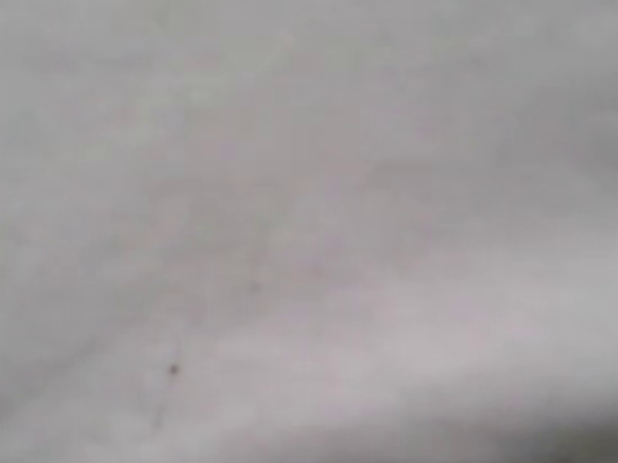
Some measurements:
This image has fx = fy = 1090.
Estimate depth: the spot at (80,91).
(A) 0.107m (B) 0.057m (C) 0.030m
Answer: A
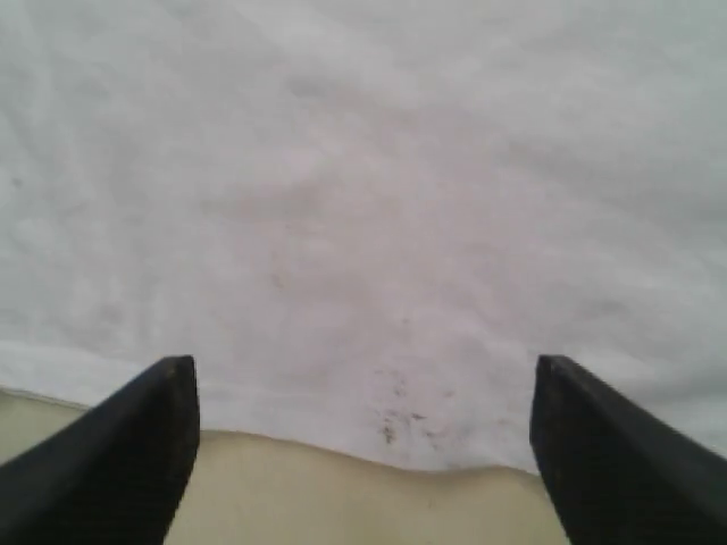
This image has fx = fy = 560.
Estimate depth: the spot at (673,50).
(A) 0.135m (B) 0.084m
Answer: A
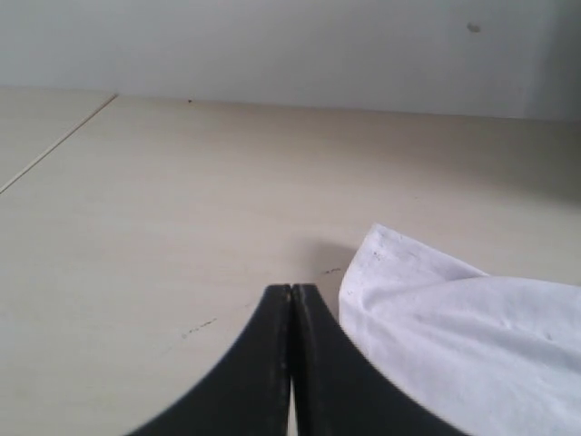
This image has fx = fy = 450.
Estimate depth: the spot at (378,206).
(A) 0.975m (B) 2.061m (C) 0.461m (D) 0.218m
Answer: C
